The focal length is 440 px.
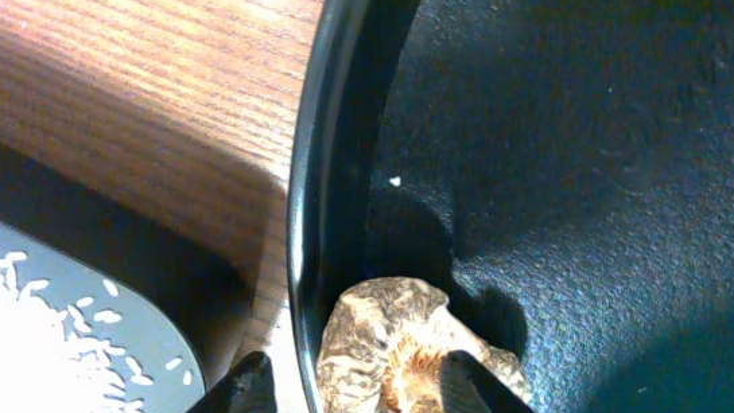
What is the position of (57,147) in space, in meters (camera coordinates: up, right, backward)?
(0.018, -0.094, -0.131)

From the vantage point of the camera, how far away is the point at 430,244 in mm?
117

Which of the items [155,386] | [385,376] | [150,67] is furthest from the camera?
[155,386]

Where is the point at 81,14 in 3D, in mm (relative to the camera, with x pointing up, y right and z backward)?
(54, -79, -121)

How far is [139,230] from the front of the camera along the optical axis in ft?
0.404

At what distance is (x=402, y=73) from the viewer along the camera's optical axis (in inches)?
4.25

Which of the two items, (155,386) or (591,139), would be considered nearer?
(591,139)

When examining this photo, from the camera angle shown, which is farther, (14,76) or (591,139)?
(14,76)

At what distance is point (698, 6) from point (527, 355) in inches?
3.65

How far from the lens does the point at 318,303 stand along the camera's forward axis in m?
0.110

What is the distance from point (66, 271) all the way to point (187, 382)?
0.053 meters

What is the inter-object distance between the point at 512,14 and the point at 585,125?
3.1 centimetres

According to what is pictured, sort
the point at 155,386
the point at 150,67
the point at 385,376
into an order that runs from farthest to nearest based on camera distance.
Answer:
the point at 155,386 → the point at 150,67 → the point at 385,376

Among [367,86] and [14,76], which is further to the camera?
[14,76]

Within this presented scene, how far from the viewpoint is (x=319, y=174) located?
0.103 m

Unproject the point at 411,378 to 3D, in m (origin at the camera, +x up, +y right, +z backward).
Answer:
(-0.040, 0.010, -0.102)

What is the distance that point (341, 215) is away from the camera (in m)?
0.111

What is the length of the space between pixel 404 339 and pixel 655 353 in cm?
7.1

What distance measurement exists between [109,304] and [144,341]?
16 mm

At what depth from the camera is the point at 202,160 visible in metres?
0.125

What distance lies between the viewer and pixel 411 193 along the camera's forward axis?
0.377ft

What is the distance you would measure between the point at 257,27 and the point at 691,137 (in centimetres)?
10.9

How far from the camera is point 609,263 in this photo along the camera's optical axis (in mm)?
112
